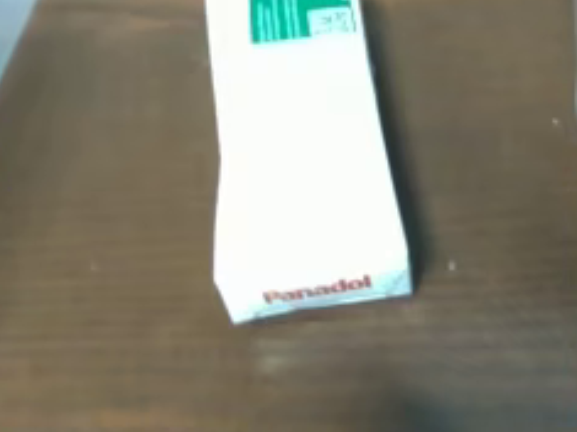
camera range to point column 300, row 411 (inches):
8
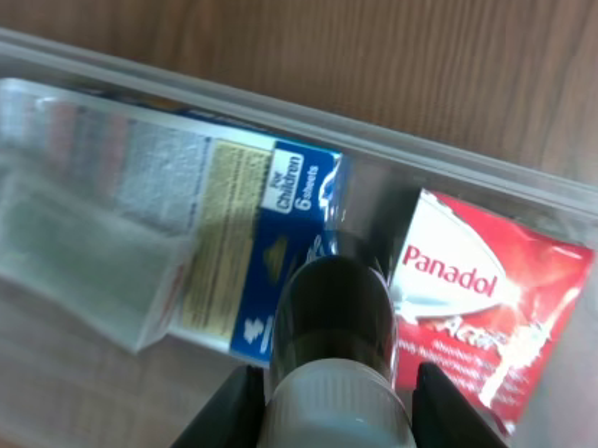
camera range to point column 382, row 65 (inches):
8
